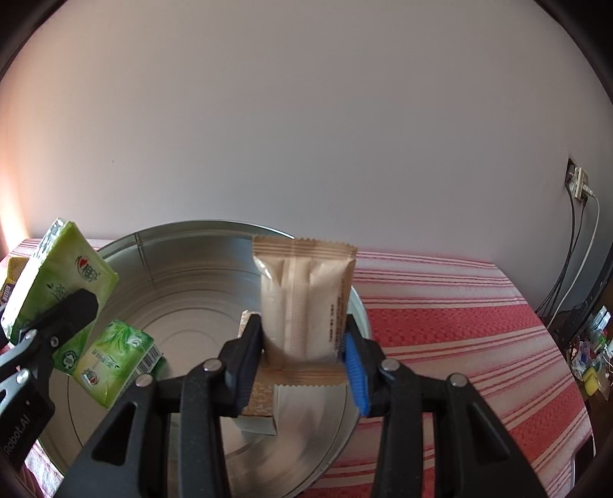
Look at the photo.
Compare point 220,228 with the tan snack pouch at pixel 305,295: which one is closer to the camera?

The tan snack pouch at pixel 305,295.

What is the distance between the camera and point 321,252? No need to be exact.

11 cm.

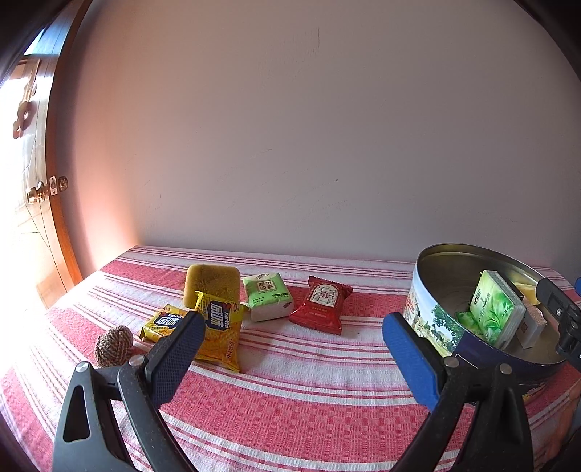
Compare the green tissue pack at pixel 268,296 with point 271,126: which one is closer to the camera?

The green tissue pack at pixel 268,296.

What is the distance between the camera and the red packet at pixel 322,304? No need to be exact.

23 cm.

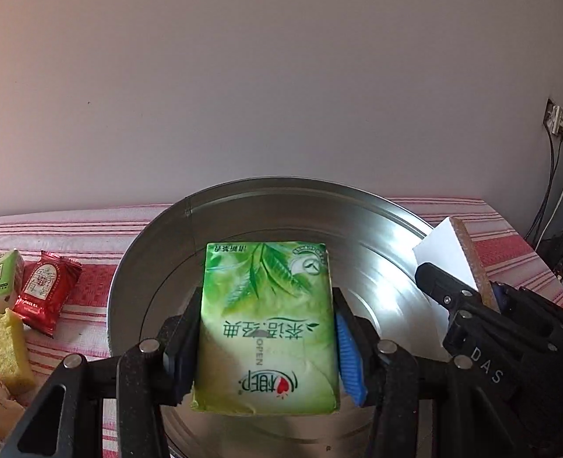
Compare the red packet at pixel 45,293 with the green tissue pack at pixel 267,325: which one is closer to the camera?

The green tissue pack.

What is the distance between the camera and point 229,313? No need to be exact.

9 cm.

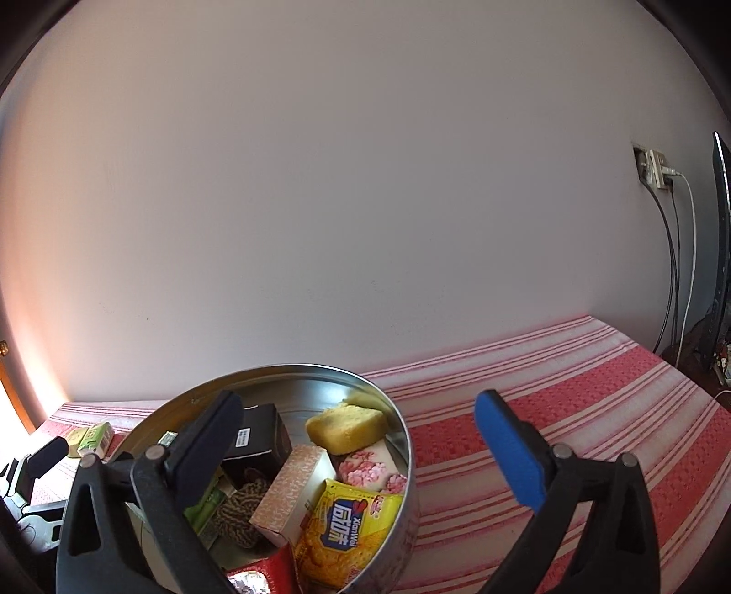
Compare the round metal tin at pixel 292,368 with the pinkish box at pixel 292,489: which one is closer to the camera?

The pinkish box.

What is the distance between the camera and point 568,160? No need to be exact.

27 cm.

